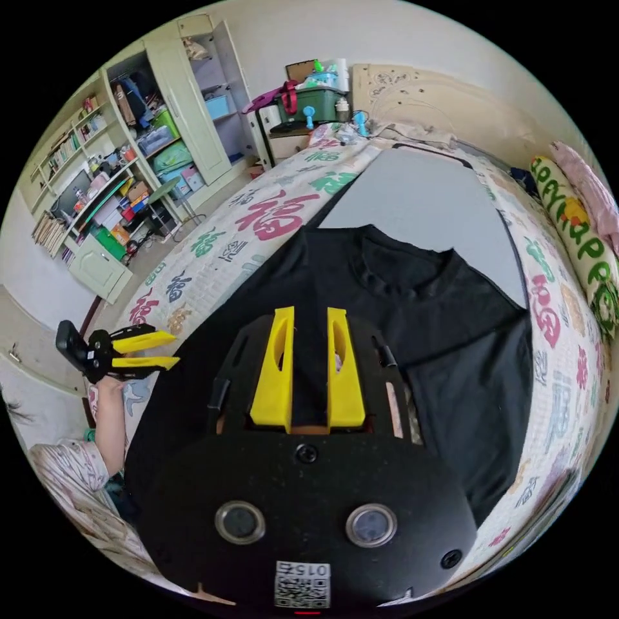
Quick one: depth of pixel x=189, y=178, in centimeters?
About 169.6 cm

Which one is more in the foreground, pixel x=429, y=333 or pixel x=285, y=466?
Pixel x=285, y=466

What's the camera's distance to pixel x=332, y=260, in centimeters?
About 33.4 cm

